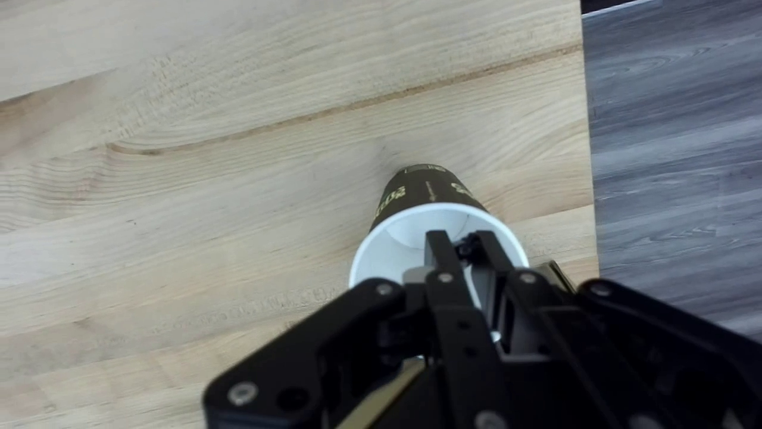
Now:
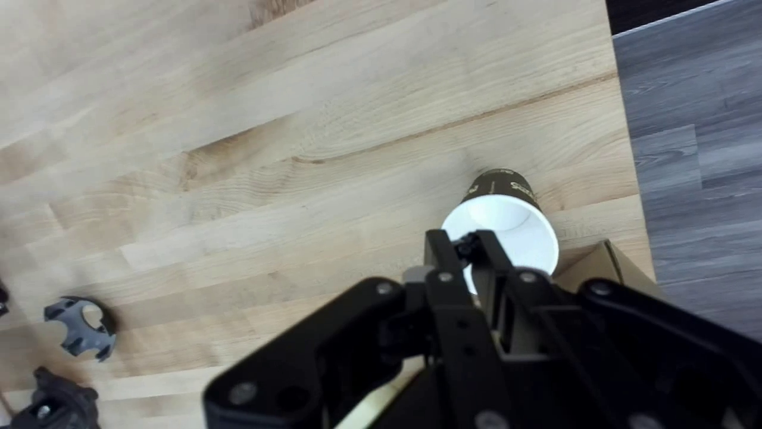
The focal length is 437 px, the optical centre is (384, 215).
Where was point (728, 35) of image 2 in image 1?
[596, 47]
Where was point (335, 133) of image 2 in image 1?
[179, 108]
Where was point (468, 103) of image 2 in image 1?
[386, 74]
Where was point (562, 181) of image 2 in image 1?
[505, 187]
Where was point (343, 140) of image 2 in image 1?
[194, 119]
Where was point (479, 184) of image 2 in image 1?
[404, 186]
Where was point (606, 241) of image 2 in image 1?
[551, 262]
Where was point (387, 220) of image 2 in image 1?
[264, 240]
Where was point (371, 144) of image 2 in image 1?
[239, 128]
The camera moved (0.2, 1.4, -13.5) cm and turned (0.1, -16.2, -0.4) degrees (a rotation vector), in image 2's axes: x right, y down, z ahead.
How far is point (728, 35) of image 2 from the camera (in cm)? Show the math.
In image 1: (596, 47)
Lens distortion: small
With the camera's turn undone = (596, 47) rotated by (-0.1, 16.2, 0.4) degrees = (780, 15)
Parallax in x = 780 - 728 = 52 px
Pixels from centre = 780 - 384 = 396 px
Depth = (focal length × move right - pixels from centre × move ahead) / parallax = (437 × 0.2 - 396 × (-13.5)) / 52 = (87.4 - (-5346)) / 52 = 5433.4 / 52 = 104.5 cm
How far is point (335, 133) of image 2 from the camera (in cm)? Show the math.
In image 1: (179, 108)
Lens distortion: small
With the camera's turn undone = (179, 108) rotated by (-0.1, 16.2, 0.4) degrees = (316, 117)
Parallax in x = 316 - 335 = -19 px
Pixels from centre = 316 - 384 = -68 px
Depth = (focal length × move right - pixels from centre × move ahead) / parallax = (437 × 0.2 - (-68) × (-13.5)) / (-19) = (87.4 - 918) / (-19) = -830.6 / (-19) = 43.7 cm
